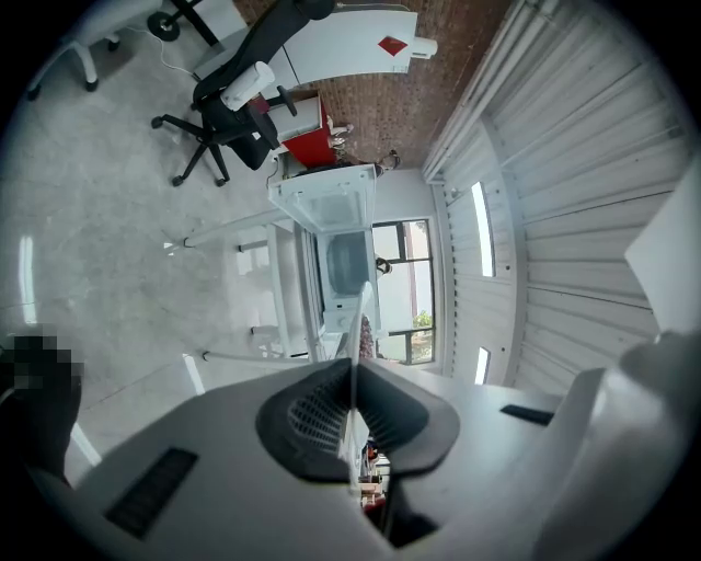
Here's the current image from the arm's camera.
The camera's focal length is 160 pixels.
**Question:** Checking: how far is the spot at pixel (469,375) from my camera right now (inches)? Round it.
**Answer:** 95in.

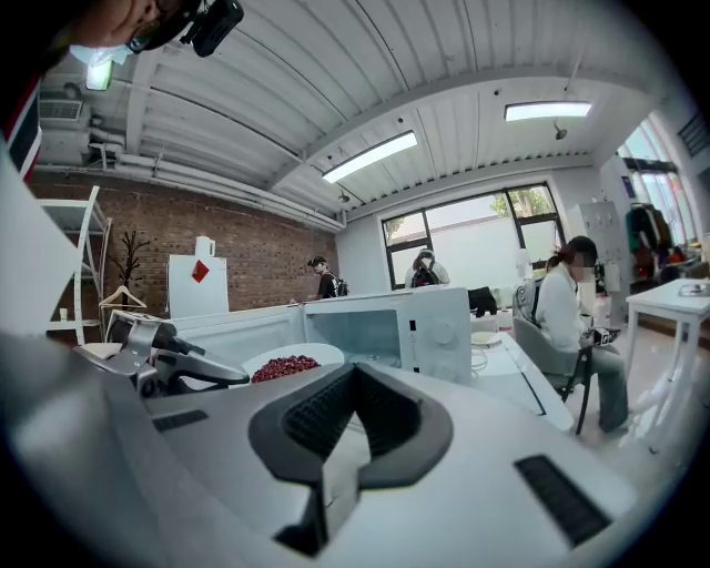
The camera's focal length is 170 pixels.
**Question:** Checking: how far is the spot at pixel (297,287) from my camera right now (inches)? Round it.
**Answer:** 105in.

